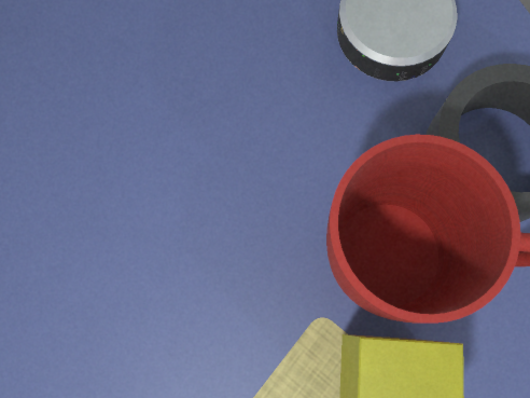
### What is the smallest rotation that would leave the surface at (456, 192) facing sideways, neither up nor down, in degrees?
approx. 3 deg

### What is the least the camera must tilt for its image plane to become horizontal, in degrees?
approx. 13 deg

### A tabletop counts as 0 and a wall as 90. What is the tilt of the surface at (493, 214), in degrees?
approx. 89 deg

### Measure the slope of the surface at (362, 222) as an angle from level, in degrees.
approx. 0 deg

